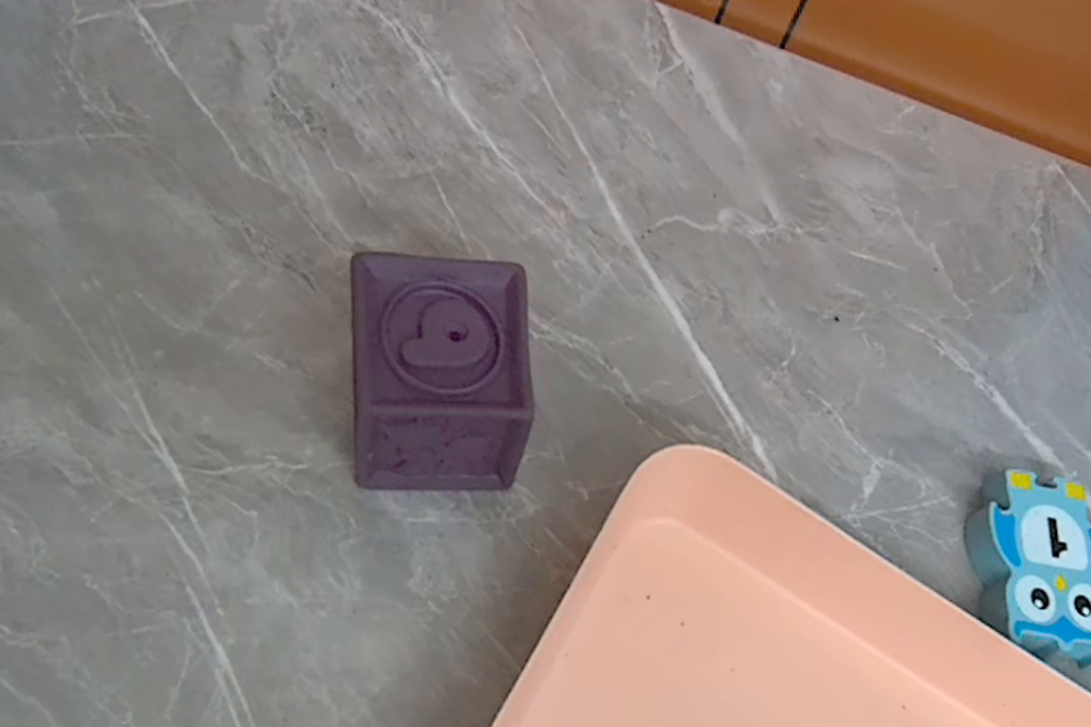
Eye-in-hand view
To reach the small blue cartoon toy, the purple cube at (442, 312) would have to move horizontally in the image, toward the right.
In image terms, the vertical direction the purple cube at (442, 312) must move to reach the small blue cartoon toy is down.
